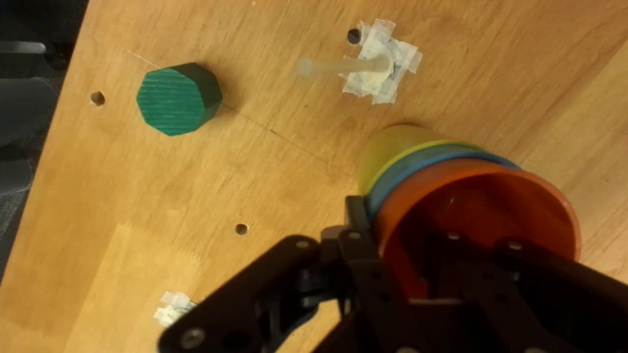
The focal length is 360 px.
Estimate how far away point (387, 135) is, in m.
0.222
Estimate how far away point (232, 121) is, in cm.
24.5
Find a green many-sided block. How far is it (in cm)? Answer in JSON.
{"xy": [179, 96], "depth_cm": 20.2}
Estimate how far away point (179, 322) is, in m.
0.086
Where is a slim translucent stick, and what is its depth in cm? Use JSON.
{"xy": [365, 65], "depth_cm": 19.7}
